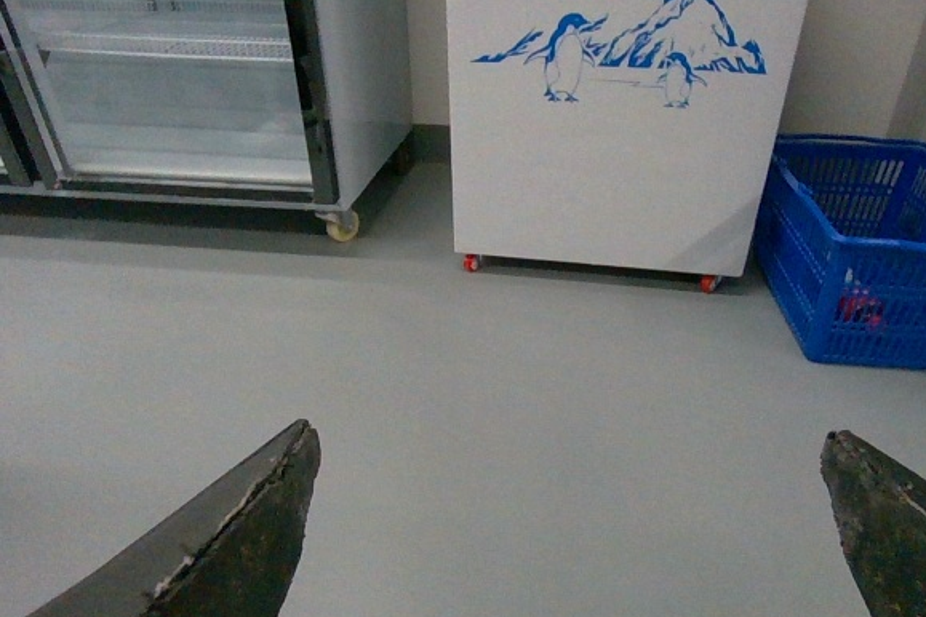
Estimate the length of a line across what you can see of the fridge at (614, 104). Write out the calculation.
True size ≈ 49.5 cm
Edge pixels: (451, 104), (782, 104)
Apparent size = 782 − 451 = 331 px
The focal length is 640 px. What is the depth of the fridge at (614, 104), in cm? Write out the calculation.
Depth = focal length × true size / apparent size = 640 × 49.5 / 331 = 95.7 cm
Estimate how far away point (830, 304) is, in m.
0.93
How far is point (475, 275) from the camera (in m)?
1.14
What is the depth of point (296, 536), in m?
0.09
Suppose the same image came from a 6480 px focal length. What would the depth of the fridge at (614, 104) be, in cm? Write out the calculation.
Depth = focal length × true size / apparent size = 6480 × 49.5 / 331 = 969.1 cm
